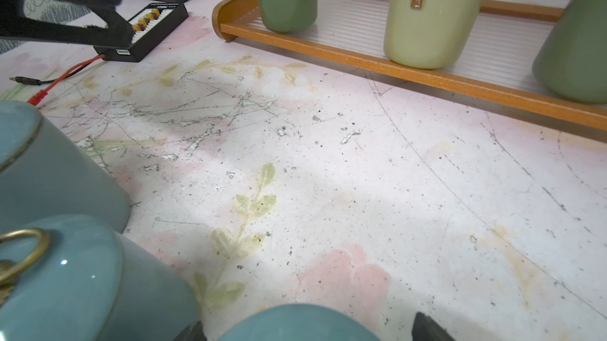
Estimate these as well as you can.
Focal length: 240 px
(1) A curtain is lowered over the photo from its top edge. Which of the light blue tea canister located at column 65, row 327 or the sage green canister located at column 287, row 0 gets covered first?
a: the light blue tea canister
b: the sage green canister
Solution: b: the sage green canister
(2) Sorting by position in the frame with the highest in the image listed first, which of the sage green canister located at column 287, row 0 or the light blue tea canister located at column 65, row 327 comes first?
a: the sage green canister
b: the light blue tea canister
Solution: a: the sage green canister
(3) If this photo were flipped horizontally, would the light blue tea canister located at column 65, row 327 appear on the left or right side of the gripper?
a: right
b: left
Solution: a: right
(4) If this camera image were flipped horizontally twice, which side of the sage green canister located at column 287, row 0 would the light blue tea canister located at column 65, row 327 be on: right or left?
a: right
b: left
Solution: b: left
